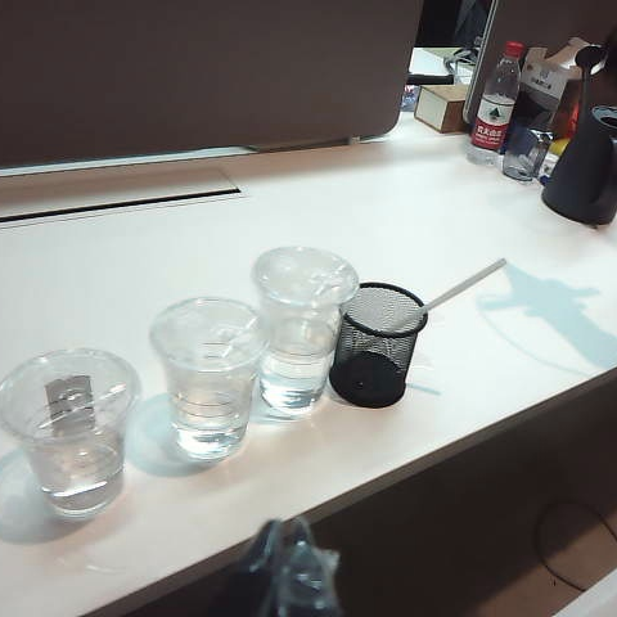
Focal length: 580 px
Prompt: How wide must the gripper open to fit around the bottle located at <501, 89>?
Response: 6.1 centimetres.

Prompt: What's the real length of the medium cup located at <64, 404>, longest dimension?
Response: 12.0 centimetres.

Prompt: I need to know which is nearer the camera, the bottle located at <501, 89> or the medium cup located at <64, 404>.
Response: The medium cup.

Prompt: Give me the range from the camera to the dark jug located at <586, 183>.
Response: 103.0 centimetres.

